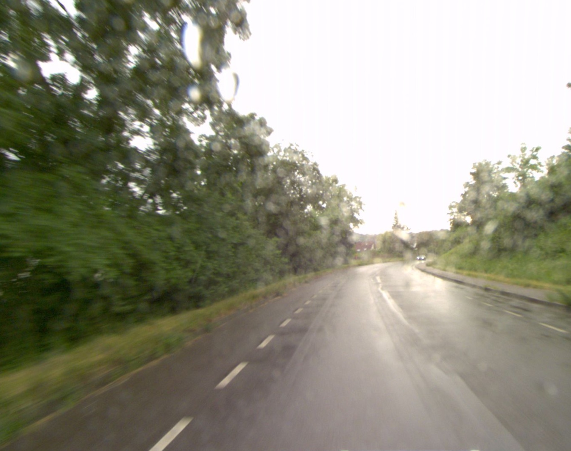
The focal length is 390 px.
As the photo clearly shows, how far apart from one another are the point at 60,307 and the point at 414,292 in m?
13.5

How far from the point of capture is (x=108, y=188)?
38.0ft

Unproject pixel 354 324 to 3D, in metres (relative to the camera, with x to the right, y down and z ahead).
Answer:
(1.68, 2.36, 8.85)

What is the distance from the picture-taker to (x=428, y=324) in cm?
863

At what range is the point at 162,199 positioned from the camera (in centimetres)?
1367

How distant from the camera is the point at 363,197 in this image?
52345mm

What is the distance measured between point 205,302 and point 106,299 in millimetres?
3399

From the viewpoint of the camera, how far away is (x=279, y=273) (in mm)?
25333

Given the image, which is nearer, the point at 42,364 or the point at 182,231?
the point at 42,364

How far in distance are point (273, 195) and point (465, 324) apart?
759 inches

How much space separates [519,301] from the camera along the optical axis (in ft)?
38.3

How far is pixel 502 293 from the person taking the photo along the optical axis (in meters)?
13.5

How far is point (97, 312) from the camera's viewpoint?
23.7 feet

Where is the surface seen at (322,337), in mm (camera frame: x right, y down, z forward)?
(809, 2306, 7749)

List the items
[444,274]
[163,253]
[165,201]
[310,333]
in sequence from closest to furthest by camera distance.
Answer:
1. [310,333]
2. [163,253]
3. [165,201]
4. [444,274]

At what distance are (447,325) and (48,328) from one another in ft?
25.1

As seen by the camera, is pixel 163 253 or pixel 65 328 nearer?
pixel 65 328

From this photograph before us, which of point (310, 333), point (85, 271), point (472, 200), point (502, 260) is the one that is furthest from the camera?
point (472, 200)

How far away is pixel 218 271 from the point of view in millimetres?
10939

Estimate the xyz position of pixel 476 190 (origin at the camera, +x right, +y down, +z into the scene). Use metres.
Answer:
(17.71, -3.21, 33.53)

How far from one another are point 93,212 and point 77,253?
168cm

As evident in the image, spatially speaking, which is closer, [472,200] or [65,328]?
[65,328]

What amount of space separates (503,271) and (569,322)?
501 inches
